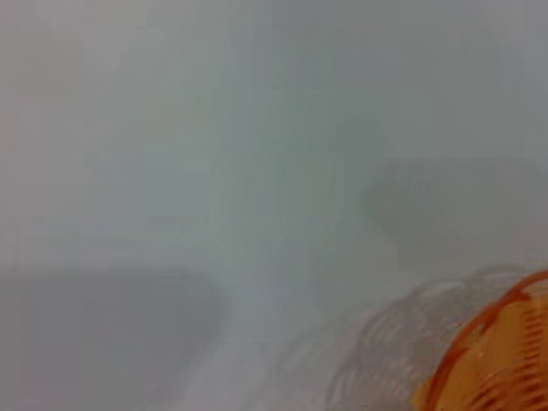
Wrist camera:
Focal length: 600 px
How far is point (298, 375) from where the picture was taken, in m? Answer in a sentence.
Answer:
Point (298, 375) is at a depth of 0.230 metres.
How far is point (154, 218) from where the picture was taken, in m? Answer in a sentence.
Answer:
Point (154, 218) is at a depth of 0.241 metres.
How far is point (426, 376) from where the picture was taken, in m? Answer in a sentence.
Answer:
Point (426, 376) is at a depth of 0.243 metres.
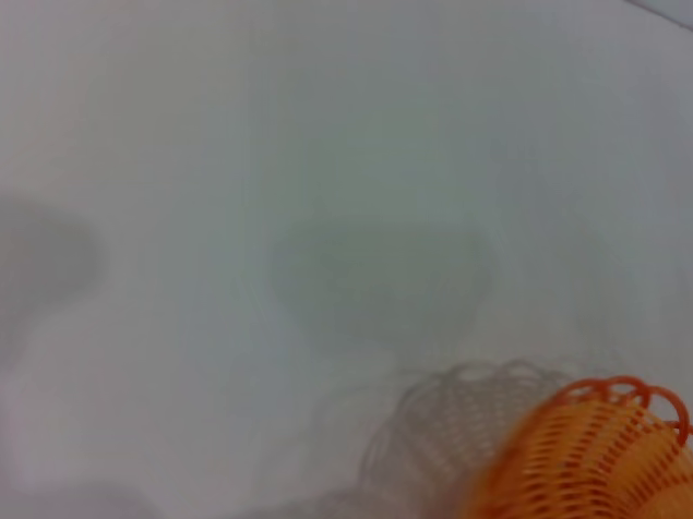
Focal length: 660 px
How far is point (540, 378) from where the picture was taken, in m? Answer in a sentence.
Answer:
Point (540, 378) is at a depth of 0.303 metres.
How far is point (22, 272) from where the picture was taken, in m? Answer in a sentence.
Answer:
Point (22, 272) is at a depth of 0.190 metres.
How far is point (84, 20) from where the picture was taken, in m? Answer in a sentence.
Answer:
Point (84, 20) is at a depth of 0.225 metres.
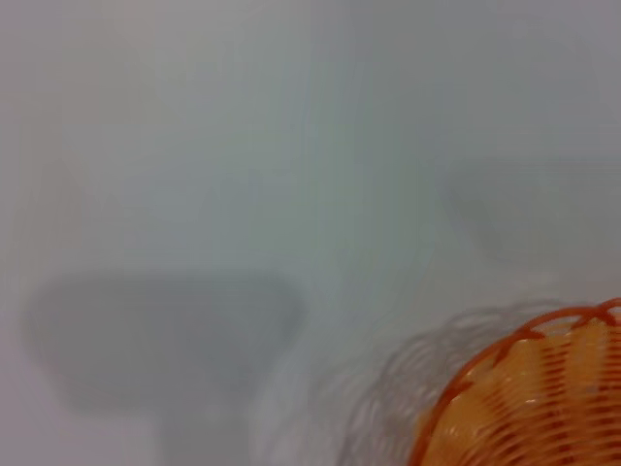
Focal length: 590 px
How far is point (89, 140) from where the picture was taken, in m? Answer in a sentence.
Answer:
Point (89, 140) is at a depth of 0.256 metres.
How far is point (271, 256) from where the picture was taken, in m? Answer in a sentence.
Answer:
Point (271, 256) is at a depth of 0.249 metres.
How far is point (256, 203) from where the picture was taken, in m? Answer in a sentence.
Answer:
Point (256, 203) is at a depth of 0.258 metres.
